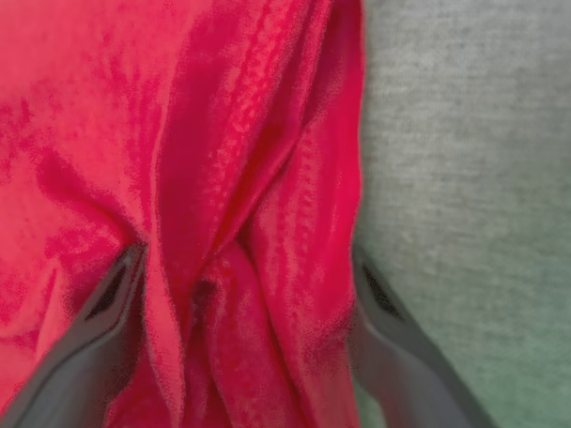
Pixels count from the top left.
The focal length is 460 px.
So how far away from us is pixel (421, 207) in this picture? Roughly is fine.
Somewhere near 4 inches.

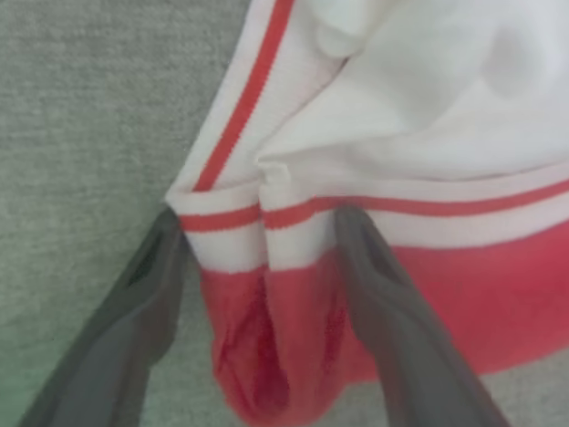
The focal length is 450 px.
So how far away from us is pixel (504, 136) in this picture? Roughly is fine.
Somewhere near 4 inches.

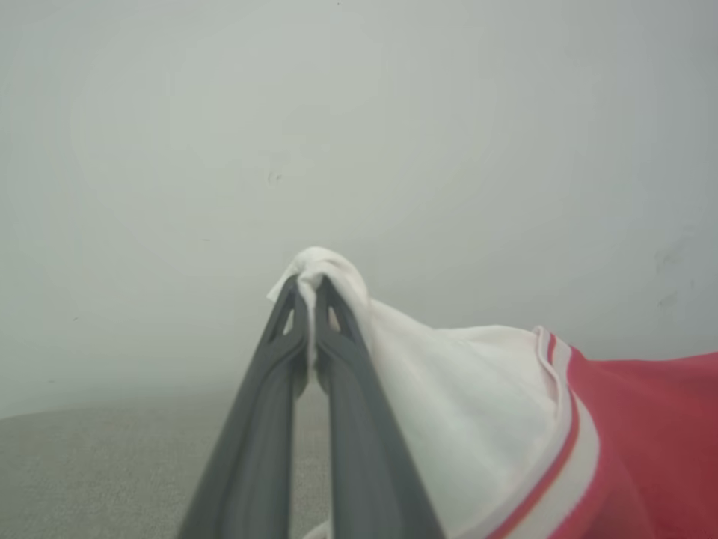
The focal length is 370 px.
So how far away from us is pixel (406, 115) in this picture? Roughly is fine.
Somewhere near 21 inches.

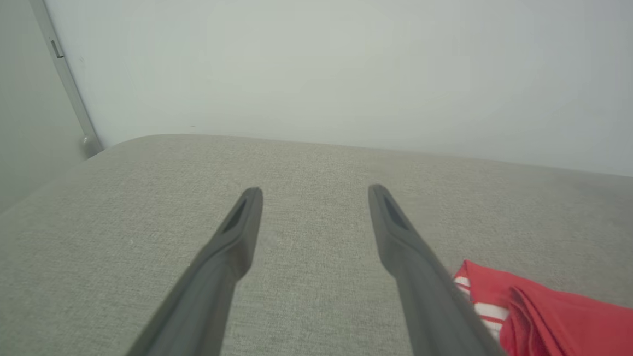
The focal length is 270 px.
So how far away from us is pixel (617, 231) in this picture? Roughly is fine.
Somewhere near 11 inches.

